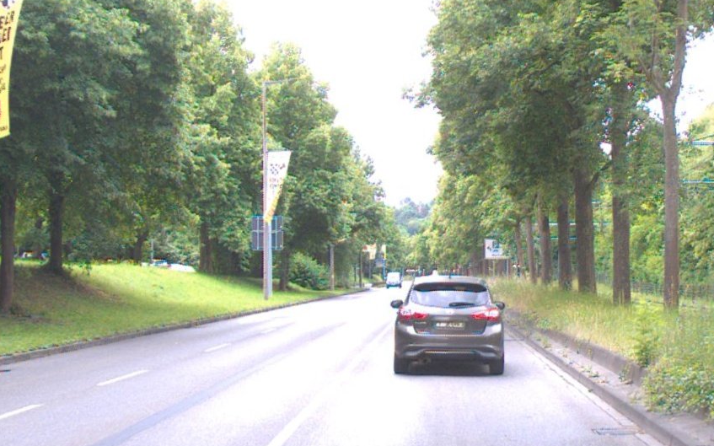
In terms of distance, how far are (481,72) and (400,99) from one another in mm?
9285

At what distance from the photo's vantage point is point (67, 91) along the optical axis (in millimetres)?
33348

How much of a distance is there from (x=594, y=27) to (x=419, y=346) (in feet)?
48.1

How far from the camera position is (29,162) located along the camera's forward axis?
33492 mm

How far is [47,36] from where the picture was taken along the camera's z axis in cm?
3220

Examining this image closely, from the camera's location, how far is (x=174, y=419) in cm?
1447

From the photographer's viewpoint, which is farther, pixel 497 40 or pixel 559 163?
pixel 559 163

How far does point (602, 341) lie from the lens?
22.7 metres

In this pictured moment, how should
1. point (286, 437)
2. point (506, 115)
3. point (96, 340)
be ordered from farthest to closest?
point (506, 115)
point (96, 340)
point (286, 437)

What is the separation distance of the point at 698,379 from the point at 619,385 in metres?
4.06

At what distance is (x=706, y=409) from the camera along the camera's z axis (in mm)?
12883

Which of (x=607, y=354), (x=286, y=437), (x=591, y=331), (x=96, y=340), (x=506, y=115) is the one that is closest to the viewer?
(x=286, y=437)

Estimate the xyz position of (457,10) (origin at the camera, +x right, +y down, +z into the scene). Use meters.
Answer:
(2.59, -5.17, 34.93)

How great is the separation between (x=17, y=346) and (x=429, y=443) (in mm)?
16828

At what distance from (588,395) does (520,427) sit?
3913 millimetres

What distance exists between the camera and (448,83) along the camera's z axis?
3520 centimetres

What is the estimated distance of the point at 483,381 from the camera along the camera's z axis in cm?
1962

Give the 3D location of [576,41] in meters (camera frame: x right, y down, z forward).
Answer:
(5.30, -4.18, 32.70)

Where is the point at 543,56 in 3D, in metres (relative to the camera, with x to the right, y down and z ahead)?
(4.69, -4.01, 34.16)

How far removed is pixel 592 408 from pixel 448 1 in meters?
20.4

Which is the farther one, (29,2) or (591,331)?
(29,2)

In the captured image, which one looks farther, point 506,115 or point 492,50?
point 506,115

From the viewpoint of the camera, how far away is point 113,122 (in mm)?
35659
